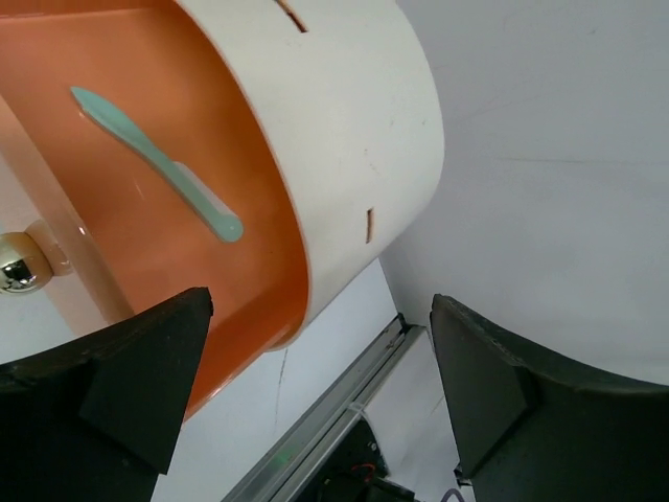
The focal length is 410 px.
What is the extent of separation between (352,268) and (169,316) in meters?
0.138

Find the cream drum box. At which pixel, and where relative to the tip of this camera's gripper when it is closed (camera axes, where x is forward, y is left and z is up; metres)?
(355, 136), offset (0.064, -0.017, 0.078)

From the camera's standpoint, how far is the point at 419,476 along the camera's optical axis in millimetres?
673

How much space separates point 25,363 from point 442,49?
1.678 feet

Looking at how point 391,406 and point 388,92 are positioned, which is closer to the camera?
point 388,92

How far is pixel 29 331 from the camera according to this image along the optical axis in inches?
12.27

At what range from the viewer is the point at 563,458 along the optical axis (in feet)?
0.211

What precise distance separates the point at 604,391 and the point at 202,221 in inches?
8.04

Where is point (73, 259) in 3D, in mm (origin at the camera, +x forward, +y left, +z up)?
(131, 84, -2)

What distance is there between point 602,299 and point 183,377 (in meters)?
0.508

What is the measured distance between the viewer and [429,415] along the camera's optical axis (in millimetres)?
698

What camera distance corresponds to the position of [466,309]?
0.406 ft

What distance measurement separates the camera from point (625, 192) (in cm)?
42.0

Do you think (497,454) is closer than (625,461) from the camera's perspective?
No

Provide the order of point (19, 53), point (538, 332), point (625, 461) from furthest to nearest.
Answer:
1. point (538, 332)
2. point (19, 53)
3. point (625, 461)

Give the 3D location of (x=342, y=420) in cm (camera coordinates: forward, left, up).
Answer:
(55.4, -1.1, -22.5)

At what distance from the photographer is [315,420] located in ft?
1.715

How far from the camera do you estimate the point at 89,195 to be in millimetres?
184

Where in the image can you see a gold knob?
(19,274)
